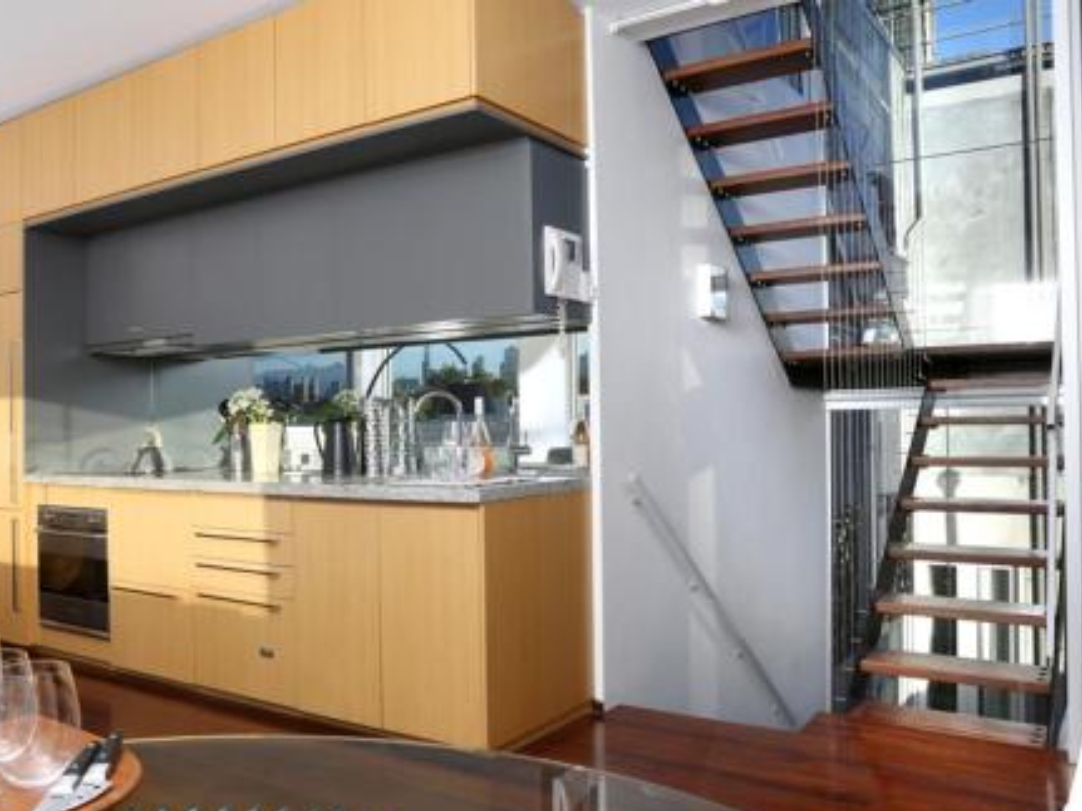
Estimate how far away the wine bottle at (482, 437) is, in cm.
356.3
